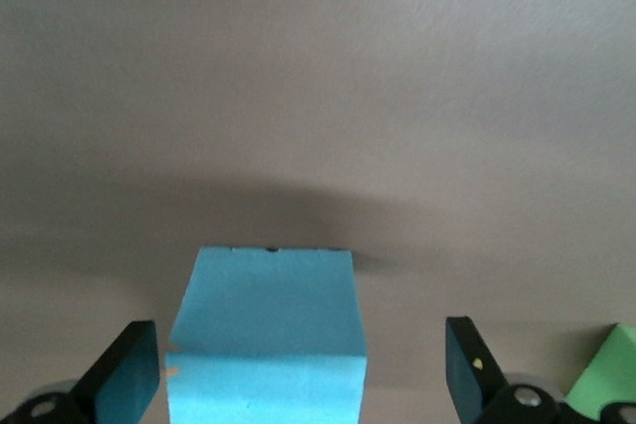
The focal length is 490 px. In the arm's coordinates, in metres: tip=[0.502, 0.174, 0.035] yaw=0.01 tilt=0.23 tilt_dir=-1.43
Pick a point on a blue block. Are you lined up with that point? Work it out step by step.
Blue block: pixel (266, 341)
Where the gripper would land: (302, 324)
Error right in the picture ≈ -0.011 m
Error up in the picture ≈ 0.002 m
Picture right, in the arm's axes = (cos(yaw), sin(yaw)) = (cos(0.01), sin(0.01)) = (1.000, 0.010)
Picture up, in the arm's axes = (-sin(yaw), cos(yaw)) = (-0.010, 1.000)
Move = error right * picture right + error up * picture up = -0.011 * (1.000, 0.010) + 0.002 * (-0.010, 1.000) = (-0.011, 0.002) m
Goal = tip + move = (0.502, 0.174) + (-0.011, 0.002) = (0.491, 0.176) m
Length of the move = sqrt((-0.011)^2 + 0.002^2) = 0.011 m
Lined up (within 0.02 m)? 0.011 < 0.02, so yes
